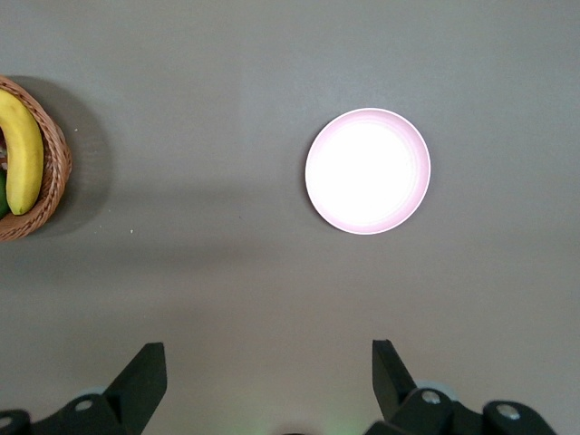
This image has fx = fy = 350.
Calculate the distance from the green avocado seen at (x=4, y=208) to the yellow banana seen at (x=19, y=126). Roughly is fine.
14 centimetres.
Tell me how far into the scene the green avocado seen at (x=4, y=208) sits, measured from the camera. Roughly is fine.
52 centimetres.
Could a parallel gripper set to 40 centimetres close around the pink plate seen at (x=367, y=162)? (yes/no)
Yes.
